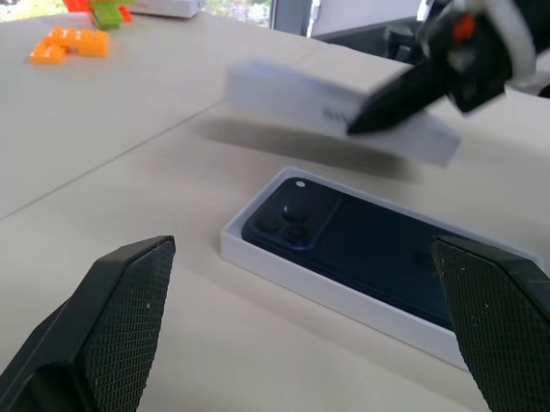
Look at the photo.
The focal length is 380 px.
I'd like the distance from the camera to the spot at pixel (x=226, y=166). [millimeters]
About 297 millimeters
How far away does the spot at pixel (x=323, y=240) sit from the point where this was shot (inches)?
About 8.5 inches
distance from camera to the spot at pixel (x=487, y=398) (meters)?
About 0.076 meters
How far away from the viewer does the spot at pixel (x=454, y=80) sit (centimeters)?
About 23.4 centimeters
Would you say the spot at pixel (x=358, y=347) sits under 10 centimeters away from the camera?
Nope
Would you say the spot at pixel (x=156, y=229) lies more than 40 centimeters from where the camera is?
Nope
